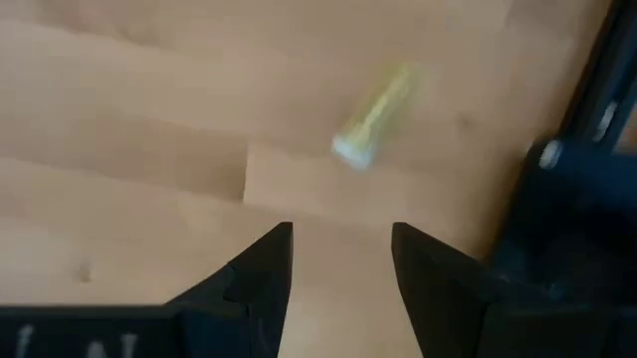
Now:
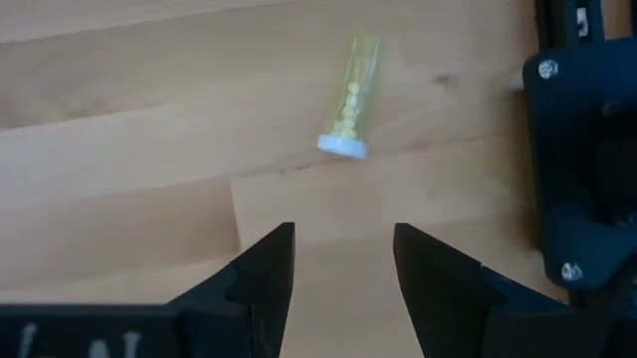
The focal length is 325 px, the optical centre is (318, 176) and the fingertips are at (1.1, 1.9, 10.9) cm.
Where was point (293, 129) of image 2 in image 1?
[316, 122]
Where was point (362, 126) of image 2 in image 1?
[375, 140]
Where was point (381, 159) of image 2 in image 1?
[380, 171]
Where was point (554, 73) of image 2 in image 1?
[555, 160]
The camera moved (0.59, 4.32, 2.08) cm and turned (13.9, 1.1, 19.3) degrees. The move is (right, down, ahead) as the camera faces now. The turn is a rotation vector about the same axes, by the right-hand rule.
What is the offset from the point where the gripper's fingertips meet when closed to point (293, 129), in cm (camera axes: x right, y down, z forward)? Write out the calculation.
Same point in image 1: (316, 122)
Lens distortion: small
Without the rotation = (316, 122) rotated by (-13.9, -1.1, -19.3) degrees = (305, 205)
Shift in y = 205 - 129 = 76 px
Pixels from centre = 205 - 176 = 29 px
Depth = (focal length × move down - pixels from centre × move ahead) / shift = (325 × 4.32 - 29 × 2.08) / 76 = (1404 - 60.32) / 76 = 1343.68 / 76 = 17.7 cm
Right of the camera = (x - centre x) × depth / focal length = (293 - 318) × 17.7 / 325 = -1.4 cm
Down from the camera = (y - centre y) × depth / focal length = (129 - 176) × 17.7 / 325 = -2.6 cm
Offset = (right, down, depth) - fingertips = (-1.4, -2.6, 17.7) - (1.1, 1.9, 10.9) = (-2.5, -4.5, 6.8) cm
Would the fingertips close on that exact spot? no
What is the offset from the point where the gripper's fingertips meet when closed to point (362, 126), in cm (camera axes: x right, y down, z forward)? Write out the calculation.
Same point in image 1: (375, 140)
Lens distortion: small
Without the rotation = (375, 140) rotated by (-13.9, -1.1, -19.3) degrees = (367, 202)
Shift in y = 202 - 126 = 76 px
Pixels from centre = 202 - 176 = 26 px
Depth = (focal length × move down - pixels from centre × move ahead) / shift = (325 × 4.32 - 26 × 2.08) / 76 = (1404 - 54.08) / 76 = 1349.92 / 76 = 17.8 cm
Right of the camera = (x - centre x) × depth / focal length = (362 - 318) × 17.8 / 325 = 2.4 cm
Down from the camera = (y - centre y) × depth / focal length = (126 - 176) × 17.8 / 325 = -2.7 cm
Offset = (right, down, depth) - fingertips = (2.4, -2.7, 17.8) - (1.1, 1.9, 10.9) = (1.3, -4.6, 6.9) cm
Would the fingertips close on that exact spot? no
